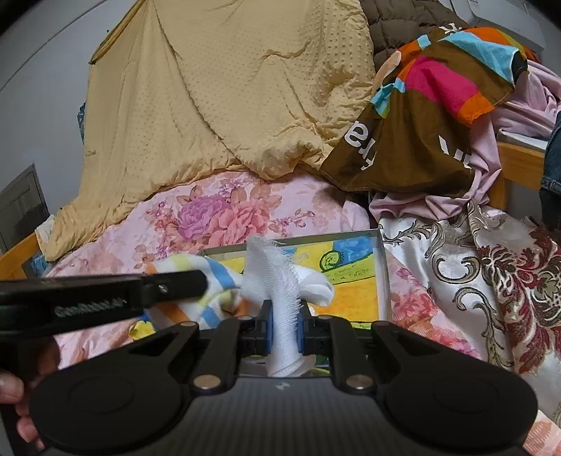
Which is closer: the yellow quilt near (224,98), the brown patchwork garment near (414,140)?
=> The brown patchwork garment.
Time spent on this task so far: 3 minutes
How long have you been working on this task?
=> I have been working on it for 3 minutes.
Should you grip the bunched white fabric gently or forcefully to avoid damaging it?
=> Gently
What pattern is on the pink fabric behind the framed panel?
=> Large flowers
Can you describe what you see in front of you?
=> A black gripper is in front of a heap of draped fabrics, with a bunched white cloth held near a colourful framed panel.
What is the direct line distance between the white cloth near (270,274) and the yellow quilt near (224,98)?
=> 77 cm.
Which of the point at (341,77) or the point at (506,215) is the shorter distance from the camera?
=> The point at (506,215).
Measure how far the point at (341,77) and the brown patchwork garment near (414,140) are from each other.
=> 32 cm.
